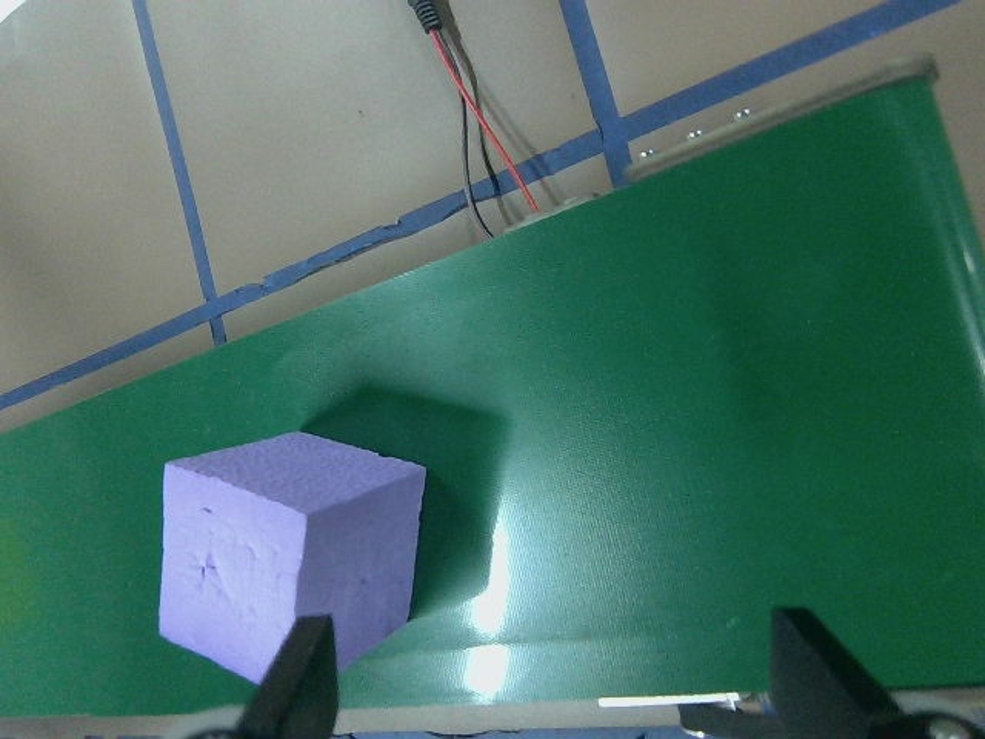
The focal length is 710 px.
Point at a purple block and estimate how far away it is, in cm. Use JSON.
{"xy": [288, 527], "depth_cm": 20.1}
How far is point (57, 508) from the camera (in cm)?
34.9
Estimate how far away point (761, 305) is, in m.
0.197
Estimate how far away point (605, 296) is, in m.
0.217
